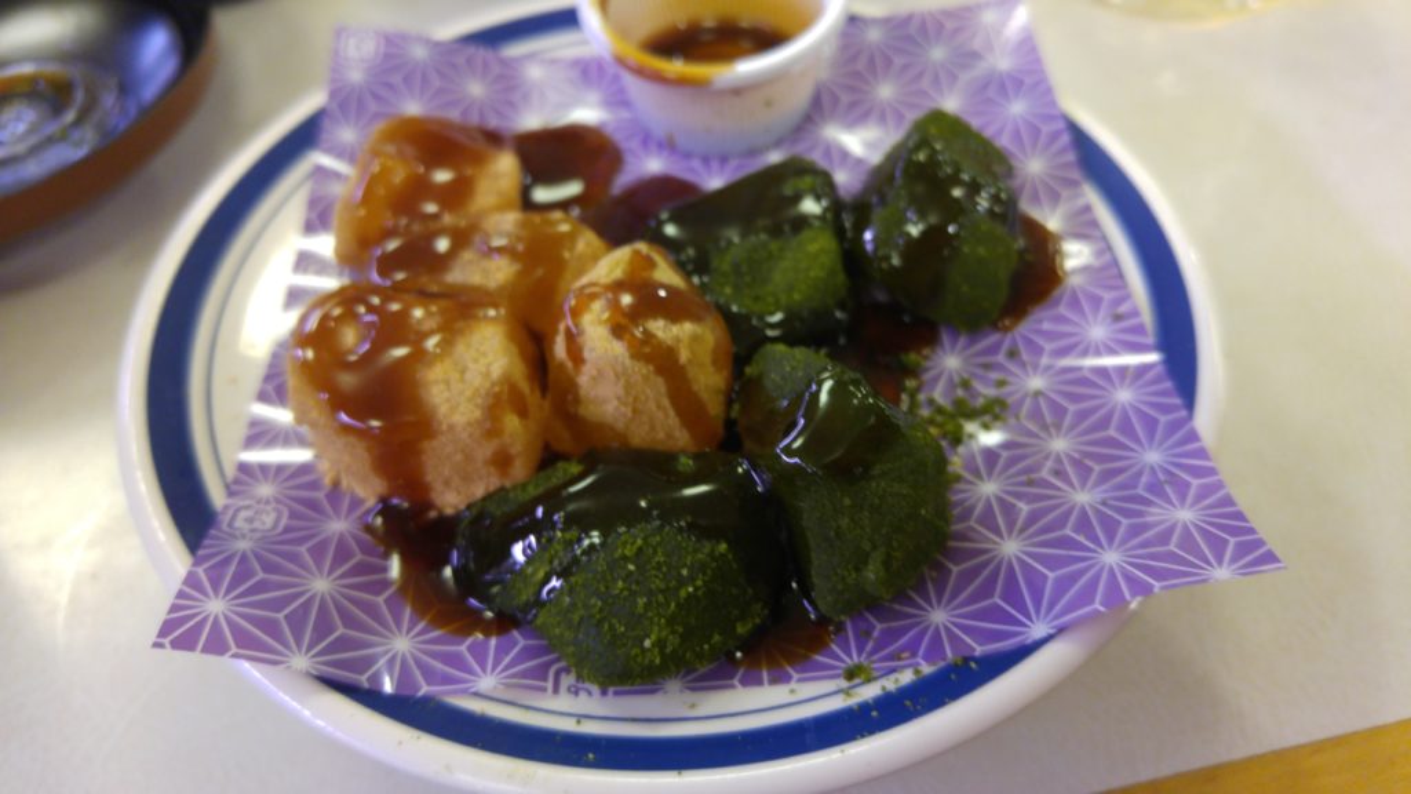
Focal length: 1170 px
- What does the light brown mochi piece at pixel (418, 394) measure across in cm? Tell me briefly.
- The breadth of the light brown mochi piece at pixel (418, 394) is about 3.5 cm.
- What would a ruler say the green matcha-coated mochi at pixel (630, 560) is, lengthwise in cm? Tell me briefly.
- The physical length of the green matcha-coated mochi at pixel (630, 560) comes to roughly 3.9 cm.
